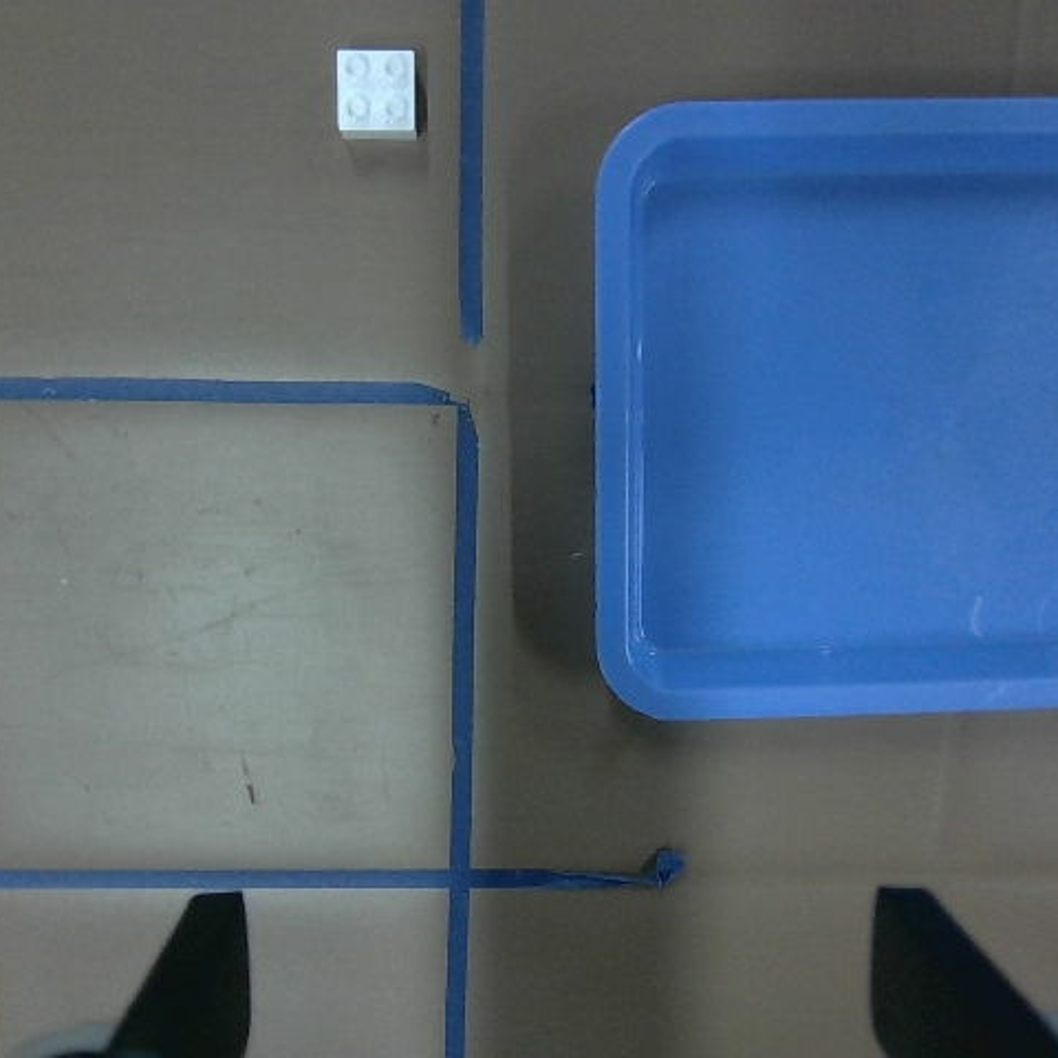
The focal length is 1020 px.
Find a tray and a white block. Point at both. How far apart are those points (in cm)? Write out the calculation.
Tray: at (893, 318), depth ≈ 46.5 cm
White block: at (375, 78), depth ≈ 43.0 cm
Gap across the image ≈ 25.1 cm
Depth gap = 46.5 − 43.0 = 3.5 cm
Distance = √(gap across the image² + depth gap²) = √(25.1² + 3.5²) = 25.3 cm
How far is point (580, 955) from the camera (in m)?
0.518
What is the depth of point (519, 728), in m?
0.496
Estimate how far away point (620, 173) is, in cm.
42.1
